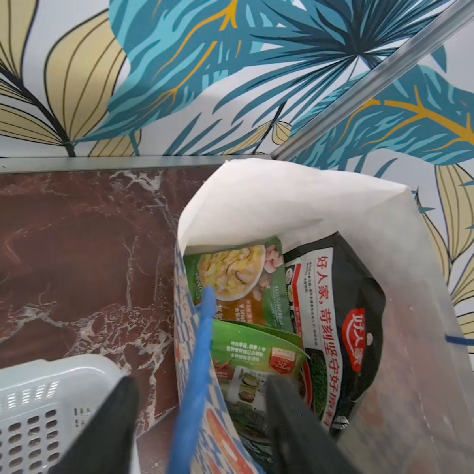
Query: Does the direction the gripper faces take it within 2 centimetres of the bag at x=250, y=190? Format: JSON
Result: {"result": false}
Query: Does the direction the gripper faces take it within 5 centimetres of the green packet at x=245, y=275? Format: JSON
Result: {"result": false}
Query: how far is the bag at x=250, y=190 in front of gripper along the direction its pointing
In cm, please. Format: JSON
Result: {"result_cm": 20.0}
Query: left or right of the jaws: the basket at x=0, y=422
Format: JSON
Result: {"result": "left"}
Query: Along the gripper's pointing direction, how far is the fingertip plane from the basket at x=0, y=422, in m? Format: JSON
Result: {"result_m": 0.088}
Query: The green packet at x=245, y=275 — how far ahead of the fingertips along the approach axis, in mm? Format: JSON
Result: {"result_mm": 238}
